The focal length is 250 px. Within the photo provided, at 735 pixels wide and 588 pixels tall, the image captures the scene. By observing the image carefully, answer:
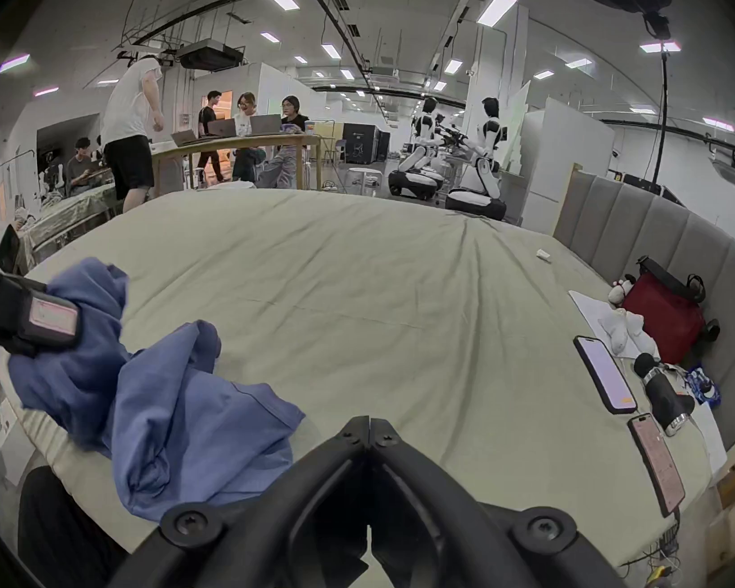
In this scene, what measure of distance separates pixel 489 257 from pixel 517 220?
2827mm

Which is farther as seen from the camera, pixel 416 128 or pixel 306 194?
pixel 416 128

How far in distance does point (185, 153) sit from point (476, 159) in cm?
294.1

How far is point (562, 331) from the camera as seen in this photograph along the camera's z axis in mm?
359

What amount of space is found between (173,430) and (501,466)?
11.42 inches

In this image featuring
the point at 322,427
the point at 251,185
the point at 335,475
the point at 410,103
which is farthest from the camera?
the point at 410,103

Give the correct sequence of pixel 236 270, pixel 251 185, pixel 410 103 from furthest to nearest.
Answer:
pixel 410 103
pixel 251 185
pixel 236 270

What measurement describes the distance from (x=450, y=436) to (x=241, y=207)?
0.853 m

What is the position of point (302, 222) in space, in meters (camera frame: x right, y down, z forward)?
(-0.175, -0.191, 0.653)

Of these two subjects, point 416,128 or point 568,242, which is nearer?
point 568,242

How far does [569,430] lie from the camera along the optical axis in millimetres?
201

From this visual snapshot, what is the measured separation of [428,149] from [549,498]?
387.6 centimetres

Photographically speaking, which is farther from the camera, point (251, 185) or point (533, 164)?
point (533, 164)

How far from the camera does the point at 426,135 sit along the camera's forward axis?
9.911 ft

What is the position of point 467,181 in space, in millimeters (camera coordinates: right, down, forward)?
(1432, -1634, 3286)

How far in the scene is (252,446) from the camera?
164 millimetres

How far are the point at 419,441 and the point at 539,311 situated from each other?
357mm

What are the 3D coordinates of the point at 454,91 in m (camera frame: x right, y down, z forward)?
(2.550, -6.170, 5.860)

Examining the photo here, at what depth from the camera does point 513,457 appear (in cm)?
18.2

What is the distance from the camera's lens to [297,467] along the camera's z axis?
0.203ft

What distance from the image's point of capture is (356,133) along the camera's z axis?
21.431ft

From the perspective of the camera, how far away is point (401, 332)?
323 millimetres

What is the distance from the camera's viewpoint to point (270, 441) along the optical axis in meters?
0.174
